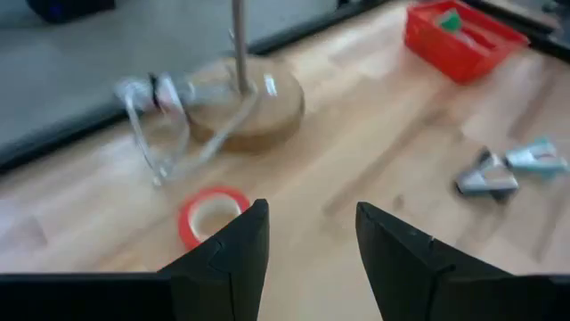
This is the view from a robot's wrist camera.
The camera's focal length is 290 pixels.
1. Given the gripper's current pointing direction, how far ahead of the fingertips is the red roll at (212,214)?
0.141m or so.
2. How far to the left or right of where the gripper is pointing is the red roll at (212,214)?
It's 0.081m left.
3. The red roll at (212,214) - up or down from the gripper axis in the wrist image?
Move down in the image.
